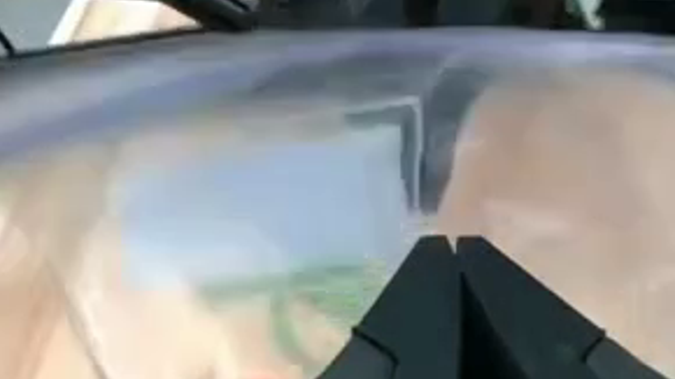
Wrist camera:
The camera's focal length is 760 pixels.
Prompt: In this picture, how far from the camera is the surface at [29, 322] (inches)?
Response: 15.5 inches

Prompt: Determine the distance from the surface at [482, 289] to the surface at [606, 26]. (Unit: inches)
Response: 5.6 inches

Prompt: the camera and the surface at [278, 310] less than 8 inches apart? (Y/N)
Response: N

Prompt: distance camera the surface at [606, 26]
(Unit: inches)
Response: 8.1 inches

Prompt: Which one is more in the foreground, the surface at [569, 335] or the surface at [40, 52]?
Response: The surface at [569, 335]

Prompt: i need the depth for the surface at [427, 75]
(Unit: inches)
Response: 5.8 inches

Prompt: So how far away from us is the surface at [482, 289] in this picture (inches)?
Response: 3.5 inches

